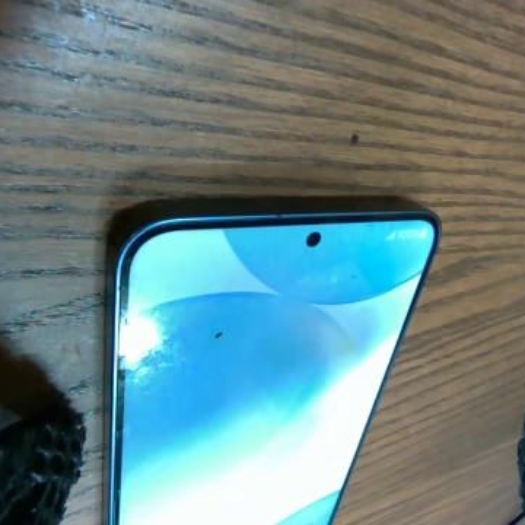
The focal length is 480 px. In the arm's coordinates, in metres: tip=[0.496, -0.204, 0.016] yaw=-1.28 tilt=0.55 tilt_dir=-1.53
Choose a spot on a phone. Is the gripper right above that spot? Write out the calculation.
Phone: at (264, 289)
Spot straight below the gripper: (260, 375)
Offset right in the image ≈ 0.002 m
Offset up in the image ≈ 0.023 m
Image right, in the arm's axes = (cos(yaw), sin(yaw)) = (cos(-1.28), sin(-1.28)) = (0.287, -0.958)
Image up, in the arm's axes = (-sin(yaw), cos(yaw)) = (0.958, 0.287)
Move = offset right × image right + offset up × image up = 0.002 × (0.287, -0.958) + 0.023 × (0.958, 0.287) = (0.023, 0.005) m
Goal = tip + move = (0.496, -0.204) + (0.023, 0.005) = (0.519, -0.199) m
Distance to move = √(0.023² + 0.005²) = 0.024 m
Lined up (within 0.02 m)? 0.024 ≥ 0.02, so no
